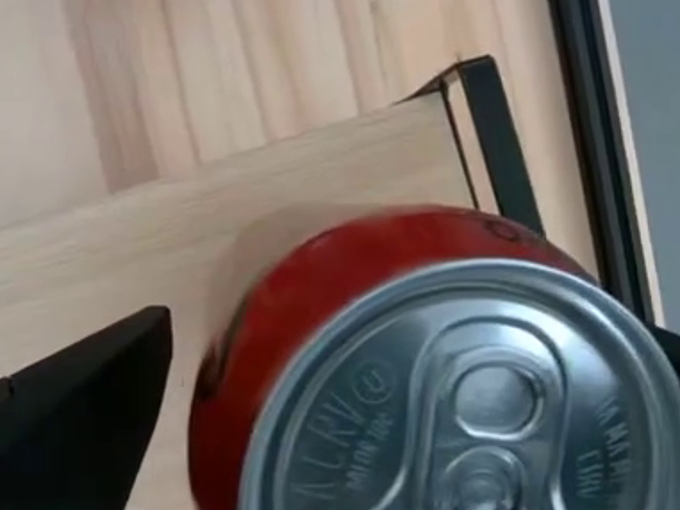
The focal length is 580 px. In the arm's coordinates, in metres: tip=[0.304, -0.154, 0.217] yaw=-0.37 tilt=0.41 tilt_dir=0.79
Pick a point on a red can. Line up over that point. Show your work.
Red can: at (436, 384)
Where the gripper would land: (379, 326)
Error right in the picture ≈ -0.004 m
Error up in the picture ≈ -0.001 m
Picture right, in the arm's axes = (cos(yaw), sin(yaw)) = (cos(-0.37), sin(-0.37)) = (0.932, -0.362)
Picture up, in the arm's axes = (-sin(yaw), cos(yaw)) = (0.362, 0.932)
Move = error right * picture right + error up * picture up = -0.004 * (0.932, -0.362) + (-0.001) * (0.362, 0.932) = (-0.004, 0.001) m
New position = tip + move = (0.304, -0.154) + (-0.004, 0.001) = (0.300, -0.153) m
Distance to move = sqrt((-0.004)^2 + 0.001^2) = 0.004 m
Lined up before the move (within 0.02 m)? 0.004 < 0.02, so yes
